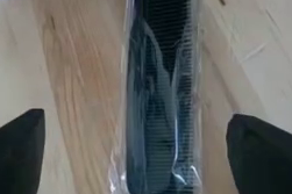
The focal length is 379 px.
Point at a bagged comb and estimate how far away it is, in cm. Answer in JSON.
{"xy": [161, 71], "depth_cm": 17.1}
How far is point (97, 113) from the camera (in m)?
0.178
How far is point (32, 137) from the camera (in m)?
0.090
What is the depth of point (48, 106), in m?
0.193
